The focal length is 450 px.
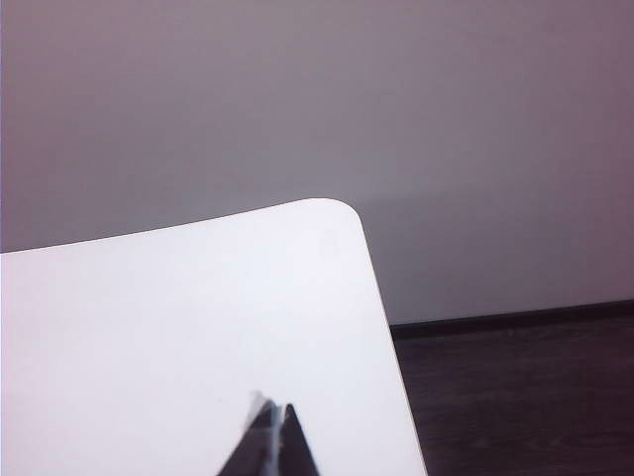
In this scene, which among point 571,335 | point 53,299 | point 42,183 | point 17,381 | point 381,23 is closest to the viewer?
point 17,381

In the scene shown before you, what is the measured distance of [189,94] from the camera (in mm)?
708

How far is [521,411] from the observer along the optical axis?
1.014 m

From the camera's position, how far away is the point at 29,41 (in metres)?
0.641

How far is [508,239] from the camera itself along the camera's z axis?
953 millimetres

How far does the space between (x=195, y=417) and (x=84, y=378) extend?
100mm

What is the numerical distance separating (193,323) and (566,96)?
2.316ft

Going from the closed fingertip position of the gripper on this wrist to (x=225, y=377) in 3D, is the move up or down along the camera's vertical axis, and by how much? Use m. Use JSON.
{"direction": "down", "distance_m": 0.065}

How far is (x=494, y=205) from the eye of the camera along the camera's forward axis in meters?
0.891

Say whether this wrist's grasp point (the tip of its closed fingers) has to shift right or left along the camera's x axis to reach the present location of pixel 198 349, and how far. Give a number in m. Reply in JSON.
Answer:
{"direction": "left", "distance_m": 0.087}

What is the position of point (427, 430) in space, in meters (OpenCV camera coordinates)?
(0.231, 0.429, 1.000)

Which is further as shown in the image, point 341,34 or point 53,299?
point 341,34

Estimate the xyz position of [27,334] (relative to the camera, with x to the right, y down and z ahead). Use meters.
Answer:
(-0.246, 0.082, 0.377)

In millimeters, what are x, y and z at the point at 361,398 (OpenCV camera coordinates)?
(26, 110, 307)

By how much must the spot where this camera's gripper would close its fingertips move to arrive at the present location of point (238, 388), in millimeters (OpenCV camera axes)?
(-51, 71, 226)

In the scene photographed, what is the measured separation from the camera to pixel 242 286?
1.314 feet

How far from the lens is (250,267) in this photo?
1.375 ft

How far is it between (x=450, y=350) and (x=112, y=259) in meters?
0.921

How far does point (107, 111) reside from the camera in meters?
0.717

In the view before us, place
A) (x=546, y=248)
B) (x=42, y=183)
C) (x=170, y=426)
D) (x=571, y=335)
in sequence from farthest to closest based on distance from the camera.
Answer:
(x=571, y=335)
(x=546, y=248)
(x=42, y=183)
(x=170, y=426)

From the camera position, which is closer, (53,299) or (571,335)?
(53,299)

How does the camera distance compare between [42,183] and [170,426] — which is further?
[42,183]

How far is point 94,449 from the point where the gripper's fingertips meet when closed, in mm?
262

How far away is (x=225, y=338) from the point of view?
35.7 cm

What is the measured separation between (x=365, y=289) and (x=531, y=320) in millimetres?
930

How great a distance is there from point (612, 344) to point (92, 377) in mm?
1185

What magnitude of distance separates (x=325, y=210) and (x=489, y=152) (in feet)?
1.523
